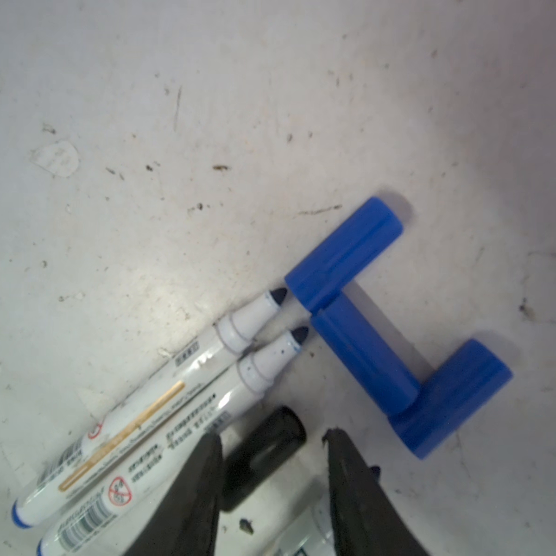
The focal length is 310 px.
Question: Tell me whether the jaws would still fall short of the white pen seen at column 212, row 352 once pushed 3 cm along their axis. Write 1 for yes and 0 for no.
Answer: 0

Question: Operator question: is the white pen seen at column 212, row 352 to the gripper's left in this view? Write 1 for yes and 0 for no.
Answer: 1

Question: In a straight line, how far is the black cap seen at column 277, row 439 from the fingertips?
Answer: 6 mm

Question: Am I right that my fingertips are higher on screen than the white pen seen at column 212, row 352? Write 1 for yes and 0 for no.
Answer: 0

